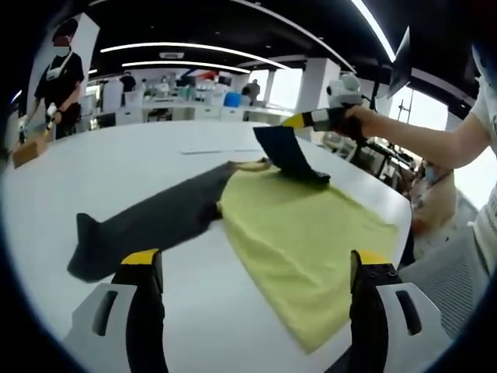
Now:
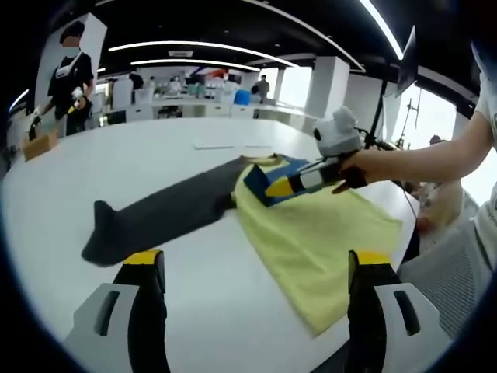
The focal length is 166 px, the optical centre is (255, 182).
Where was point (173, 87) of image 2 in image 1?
[161, 88]
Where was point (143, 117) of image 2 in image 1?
[132, 120]
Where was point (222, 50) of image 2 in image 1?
[212, 51]
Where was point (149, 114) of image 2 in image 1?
[139, 117]
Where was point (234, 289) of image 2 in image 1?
[221, 306]
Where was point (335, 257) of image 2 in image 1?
[327, 269]
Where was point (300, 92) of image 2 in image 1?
[290, 94]
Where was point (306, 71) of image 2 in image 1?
[296, 73]
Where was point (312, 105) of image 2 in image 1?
[302, 106]
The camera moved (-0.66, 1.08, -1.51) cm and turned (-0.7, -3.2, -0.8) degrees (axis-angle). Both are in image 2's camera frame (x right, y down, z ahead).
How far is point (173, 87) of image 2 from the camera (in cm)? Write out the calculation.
Match in image 1: (161, 88)
Lens distortion: too large to triangulate
Estimated depth ~ 447.0 cm
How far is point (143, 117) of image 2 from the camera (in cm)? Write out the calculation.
Match in image 1: (132, 120)
Lens distortion: too large to triangulate
Estimated depth ~ 170.1 cm
